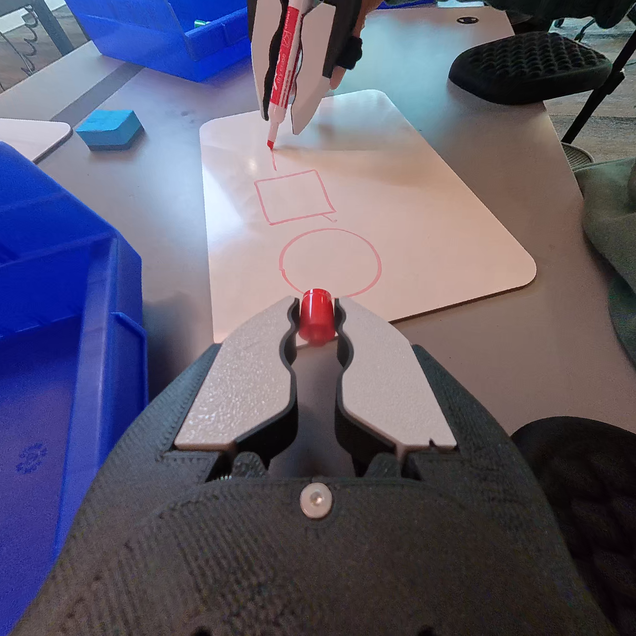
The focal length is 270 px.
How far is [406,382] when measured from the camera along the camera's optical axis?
0.263ft

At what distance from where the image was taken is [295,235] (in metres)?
0.220

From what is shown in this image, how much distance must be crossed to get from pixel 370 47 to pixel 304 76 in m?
0.289

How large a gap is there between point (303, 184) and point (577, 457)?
266 mm

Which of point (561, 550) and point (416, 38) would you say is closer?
point (561, 550)

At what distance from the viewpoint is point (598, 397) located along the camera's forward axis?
146mm

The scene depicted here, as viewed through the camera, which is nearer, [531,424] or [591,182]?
[531,424]

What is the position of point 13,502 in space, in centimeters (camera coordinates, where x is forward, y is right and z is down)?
(13.6, -15.5, 9.4)

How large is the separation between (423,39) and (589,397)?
1.815ft

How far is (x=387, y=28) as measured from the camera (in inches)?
17.89

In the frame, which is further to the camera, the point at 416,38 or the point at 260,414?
the point at 416,38

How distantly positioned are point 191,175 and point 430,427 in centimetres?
31.2

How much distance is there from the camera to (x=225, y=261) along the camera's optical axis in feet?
0.694

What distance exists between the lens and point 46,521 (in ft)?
0.430

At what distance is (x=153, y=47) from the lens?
38.2 centimetres

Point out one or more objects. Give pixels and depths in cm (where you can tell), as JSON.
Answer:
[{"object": "red marker cap", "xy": [316, 318], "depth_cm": 12.7}, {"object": "drawn circle", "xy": [329, 263], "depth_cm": 20.3}, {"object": "blue eraser", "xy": [109, 129], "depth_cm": 29.0}, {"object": "table", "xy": [447, 361]}, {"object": "whiteboard", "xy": [430, 240], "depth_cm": 20.8}]

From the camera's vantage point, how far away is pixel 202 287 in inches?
7.89

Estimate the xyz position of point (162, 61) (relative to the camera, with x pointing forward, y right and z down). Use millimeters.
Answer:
(394, -229, -379)
